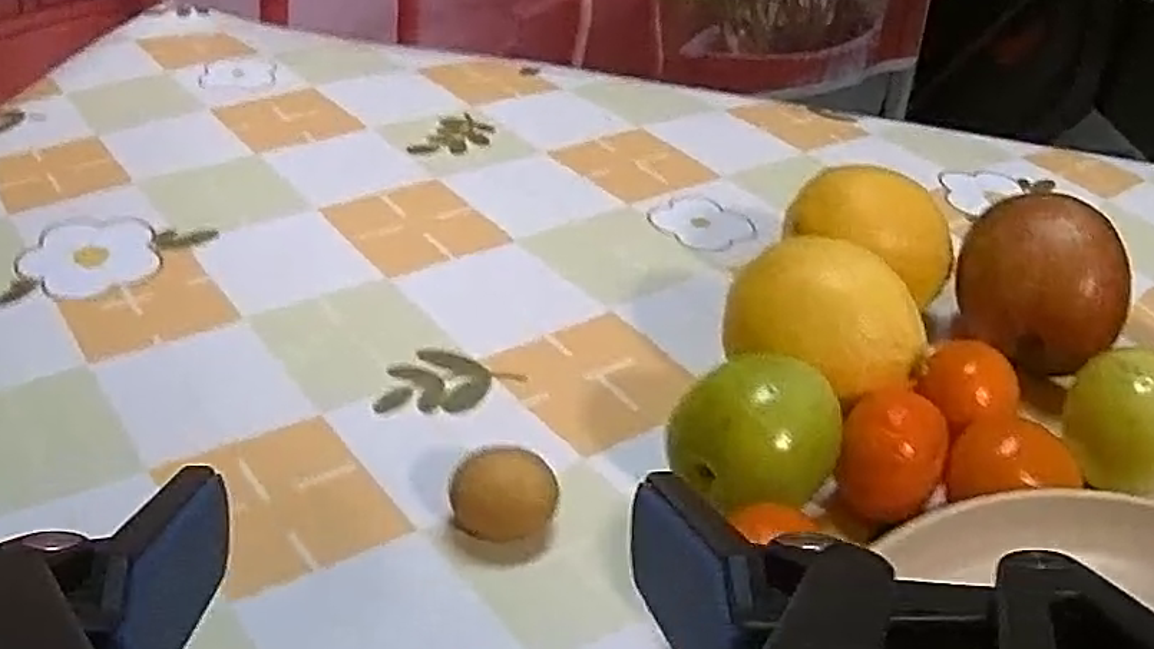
Question: To reach the small brown-green round fruit at (505, 489), which way would the yellow citrus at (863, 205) need to slide across the image, right or left?
Answer: left

Question: To get to the green apple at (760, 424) in this view, which way must the small brown-green round fruit at (505, 489) slide, left or right?
Answer: right

Question: In the picture, does the path from the small brown-green round fruit at (505, 489) to the yellow citrus go down or up?
Answer: up

